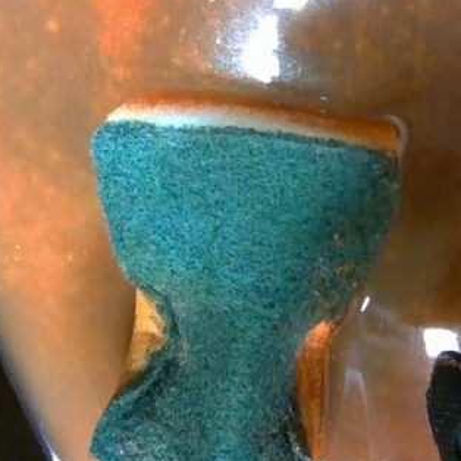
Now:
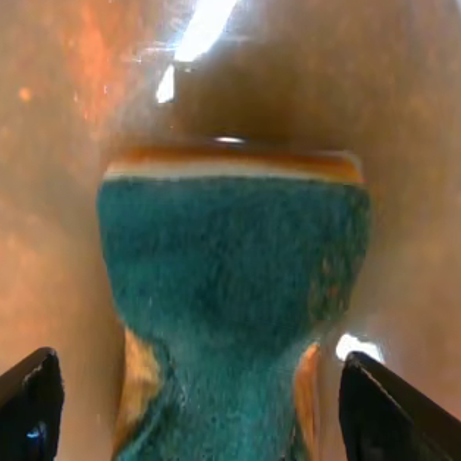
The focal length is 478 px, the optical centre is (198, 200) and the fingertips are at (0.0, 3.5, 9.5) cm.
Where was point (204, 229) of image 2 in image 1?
[202, 184]
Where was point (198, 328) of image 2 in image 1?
[196, 288]
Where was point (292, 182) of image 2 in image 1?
[307, 142]
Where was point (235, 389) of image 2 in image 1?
[227, 358]
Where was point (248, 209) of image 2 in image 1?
[252, 166]
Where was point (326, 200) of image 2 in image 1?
[343, 165]
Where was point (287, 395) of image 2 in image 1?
[286, 371]
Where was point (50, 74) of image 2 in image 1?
[77, 4]
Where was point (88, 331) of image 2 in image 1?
[109, 272]
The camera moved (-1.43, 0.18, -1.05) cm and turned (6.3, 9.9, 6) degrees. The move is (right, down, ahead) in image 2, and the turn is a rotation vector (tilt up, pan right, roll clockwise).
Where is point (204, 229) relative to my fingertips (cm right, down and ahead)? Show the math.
In image 1: (202, 184)
Lens distortion: small
Corrected for the turn = (202, 184) rotated by (-6.3, -9.9, -6) degrees = (120, 241)
Shift in x = 120 - 204 = -84 px
Pixels from centre = 120 - 198 = -78 px
Depth = (focal length * move right - pixels from centre * move ahead) / shift = (478 * (-1.43) - (-78) * (-1.05)) / (-84) = (-683.54 - 81.9) / (-84) = -765.44 / (-84) = 9.1 cm
Right of the camera = (x - centre x) * depth / focal length = (204 - 198) * 9.1 / 478 = 0.1 cm
Down from the camera = (y - centre y) * depth / focal length = (229 - 200) * 9.1 / 478 = 0.6 cm
From the fingertips = (right, down, depth) - fingertips = (0.1, 0.6, 9.1) - (0.0, 3.5, 9.5) = (0.1, -2.9, -0.4) cm
Between the fingers? no
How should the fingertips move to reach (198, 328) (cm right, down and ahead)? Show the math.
In image 1: (196, 288)
Lens distortion: small
Corrected for the turn = (196, 288) rotated by (-6.3, -9.9, -6) degrees = (124, 350)
Shift in x = 124 - 198 = -74 px
Pixels from centre = 124 - 198 = -74 px
Depth = (focal length * move right - pixels from centre * move ahead) / shift = (478 * (-1.43) - (-74) * (-1.05)) / (-74) = (-683.54 - 77.7) / (-74) = -761.24 / (-74) = 10.3 cm
Right of the camera = (x - centre x) * depth / focal length = (198 - 198) * 10.3 / 478 = 0.0 cm
Down from the camera = (y - centre y) * depth / focal length = (328 - 200) * 10.3 / 478 = 2.8 cm
From the fingertips = (right, down, depth) - fingertips = (0.0, 2.8, 10.3) - (0.0, 3.5, 9.5) = (0.0, -0.7, 0.8) cm
Between the fingers? maybe
